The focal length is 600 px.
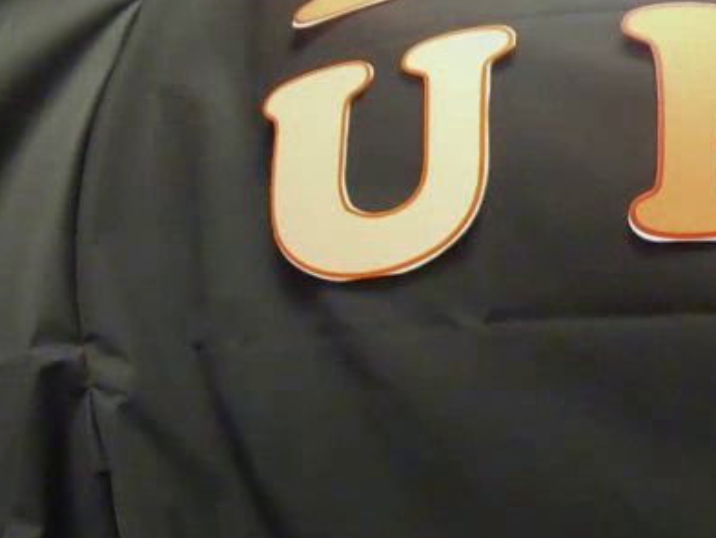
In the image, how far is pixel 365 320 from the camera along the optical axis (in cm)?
66.0

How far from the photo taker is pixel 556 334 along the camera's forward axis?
1.789 ft

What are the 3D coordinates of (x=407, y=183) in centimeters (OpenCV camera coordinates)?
(4.7, -10.5, 65.2)

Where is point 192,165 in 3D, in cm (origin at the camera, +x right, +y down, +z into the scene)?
(-25.5, -18.1, 84.2)

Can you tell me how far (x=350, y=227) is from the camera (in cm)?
68.1

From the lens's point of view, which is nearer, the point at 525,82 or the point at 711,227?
the point at 711,227

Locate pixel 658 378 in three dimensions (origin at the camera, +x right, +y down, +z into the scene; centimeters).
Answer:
(27.6, 11.2, 49.0)

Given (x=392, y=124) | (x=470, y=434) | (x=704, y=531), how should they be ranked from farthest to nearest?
(x=392, y=124) > (x=470, y=434) > (x=704, y=531)

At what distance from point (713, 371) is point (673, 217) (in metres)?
0.17

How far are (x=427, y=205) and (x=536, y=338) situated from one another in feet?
0.66

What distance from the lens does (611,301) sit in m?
0.52

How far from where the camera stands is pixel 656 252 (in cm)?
50.8

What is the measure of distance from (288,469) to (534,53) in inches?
24.26

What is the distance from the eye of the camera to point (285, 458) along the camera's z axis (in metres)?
0.72

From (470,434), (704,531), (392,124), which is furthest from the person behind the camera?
(392,124)

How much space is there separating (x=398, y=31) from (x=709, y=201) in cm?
45.2

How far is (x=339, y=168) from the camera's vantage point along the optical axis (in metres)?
0.70

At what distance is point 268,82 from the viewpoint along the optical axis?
2.627ft

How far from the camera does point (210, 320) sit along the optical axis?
0.80 m

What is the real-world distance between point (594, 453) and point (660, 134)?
0.37m

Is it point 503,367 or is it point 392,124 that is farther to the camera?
point 392,124

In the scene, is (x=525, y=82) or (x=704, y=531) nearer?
(x=704, y=531)

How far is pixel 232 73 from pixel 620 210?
0.62m
